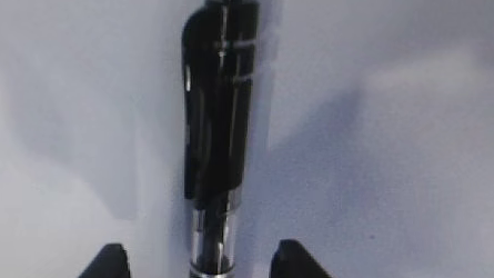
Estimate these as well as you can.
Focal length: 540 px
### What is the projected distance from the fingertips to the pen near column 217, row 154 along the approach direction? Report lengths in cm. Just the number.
1.2

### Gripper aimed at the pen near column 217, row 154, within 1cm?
no

